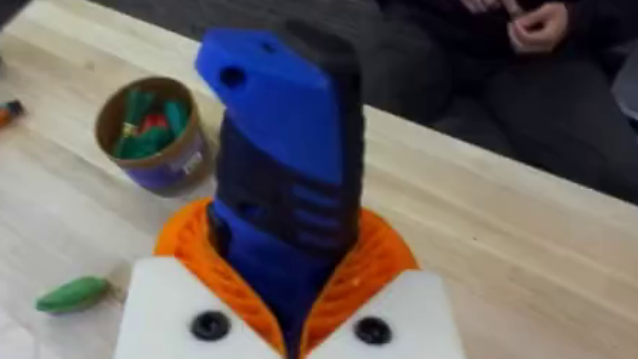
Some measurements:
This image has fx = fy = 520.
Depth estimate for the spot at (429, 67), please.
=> 48.1 in
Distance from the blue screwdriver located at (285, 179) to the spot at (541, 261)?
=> 20.4 in
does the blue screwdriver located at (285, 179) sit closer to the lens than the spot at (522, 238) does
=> Yes
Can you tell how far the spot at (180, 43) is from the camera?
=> 34.8 in
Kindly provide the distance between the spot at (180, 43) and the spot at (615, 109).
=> 32.9 in
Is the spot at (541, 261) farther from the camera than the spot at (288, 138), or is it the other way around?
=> The spot at (541, 261)
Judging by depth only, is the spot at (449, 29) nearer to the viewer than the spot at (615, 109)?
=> No
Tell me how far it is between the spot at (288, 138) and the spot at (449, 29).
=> 45.7 in
